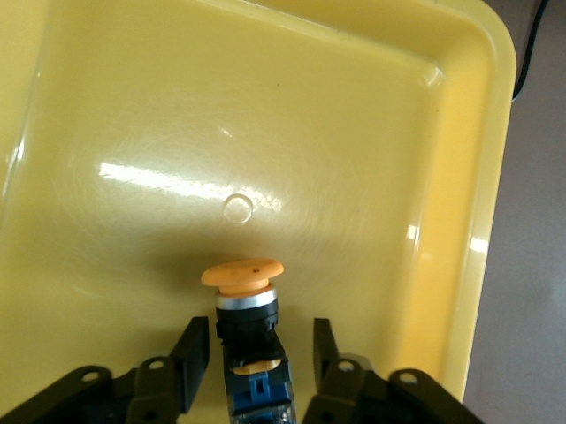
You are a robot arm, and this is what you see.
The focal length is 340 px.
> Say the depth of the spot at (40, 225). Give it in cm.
~16.2 cm
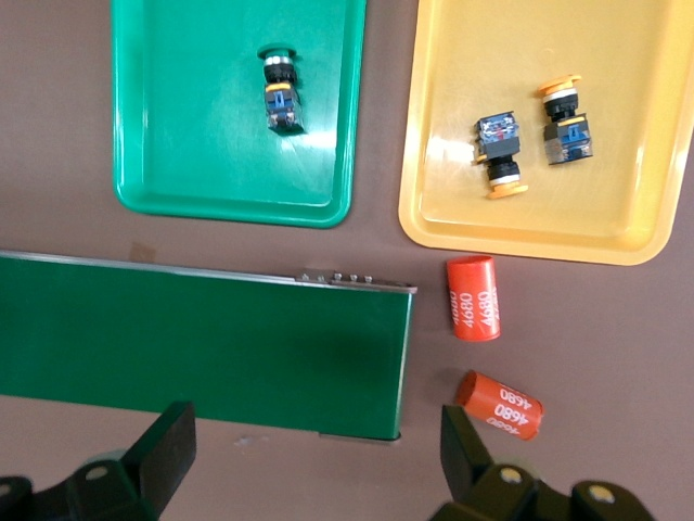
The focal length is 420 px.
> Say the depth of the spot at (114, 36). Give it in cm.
~41.7 cm
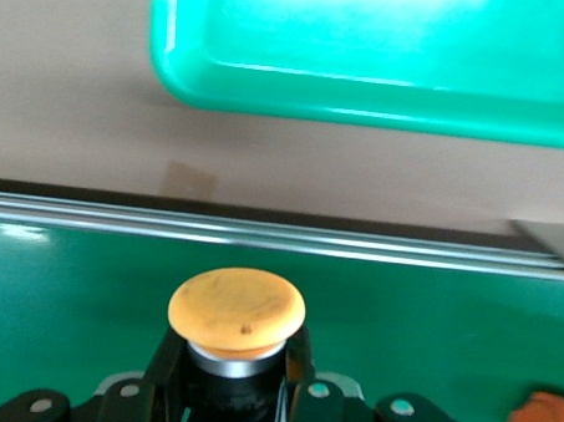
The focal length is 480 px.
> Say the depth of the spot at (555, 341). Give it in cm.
~22.8 cm
